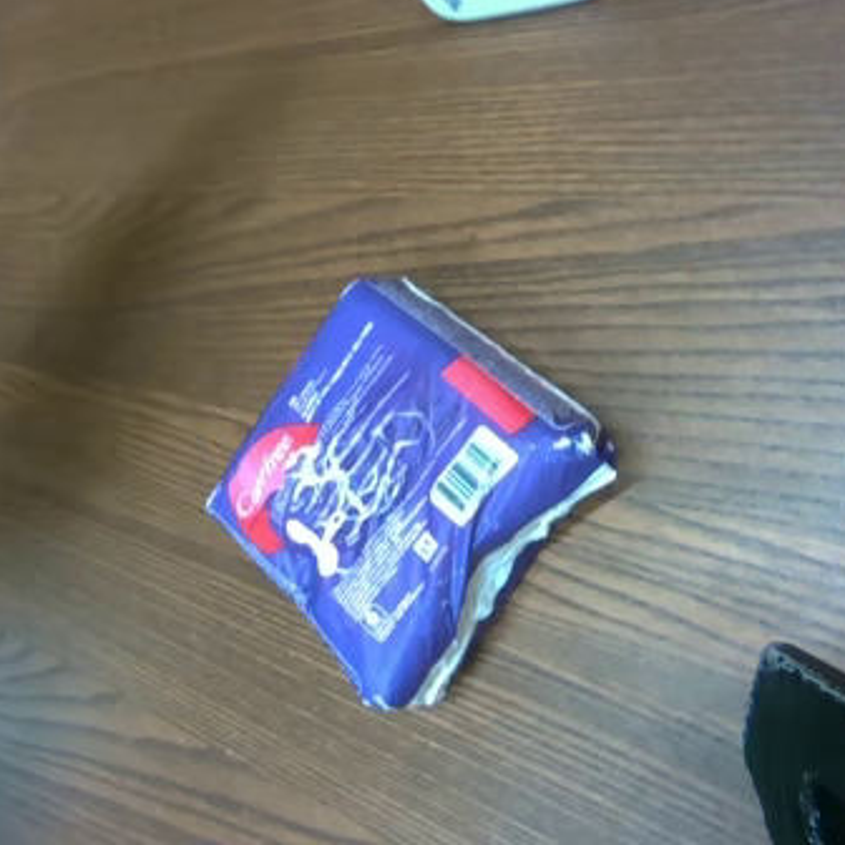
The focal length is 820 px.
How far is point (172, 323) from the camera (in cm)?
47.7
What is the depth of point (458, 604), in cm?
29.0
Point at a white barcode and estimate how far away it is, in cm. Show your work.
Location: (489, 456)
Opposite edges: (442, 512), (501, 440)
Apparent span = √((501 - 442)² + (512 - 440)²) = 93 px
True span ≈ 3.3 cm
Distance = focal length · true span / apparent span = 820 · 3.3 / 93 = 29.1 cm
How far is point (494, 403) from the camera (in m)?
0.292
